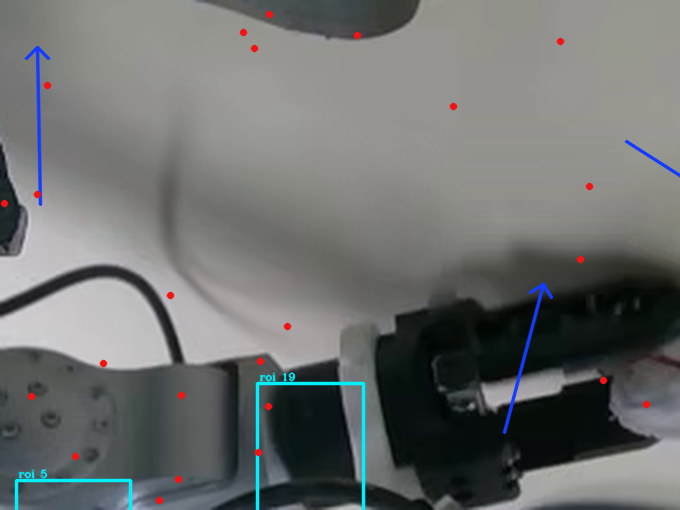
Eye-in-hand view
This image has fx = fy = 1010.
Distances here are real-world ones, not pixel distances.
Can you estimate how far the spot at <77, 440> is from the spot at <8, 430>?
0.8 inches
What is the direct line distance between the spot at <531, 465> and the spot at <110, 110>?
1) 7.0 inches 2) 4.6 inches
1
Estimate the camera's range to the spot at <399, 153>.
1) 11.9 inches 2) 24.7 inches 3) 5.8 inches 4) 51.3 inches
1
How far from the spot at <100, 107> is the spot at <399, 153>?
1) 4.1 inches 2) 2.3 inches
1
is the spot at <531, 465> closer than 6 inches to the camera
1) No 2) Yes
1
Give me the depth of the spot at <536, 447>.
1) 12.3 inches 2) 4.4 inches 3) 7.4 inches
1
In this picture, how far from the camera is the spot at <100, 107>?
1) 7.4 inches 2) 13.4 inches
2
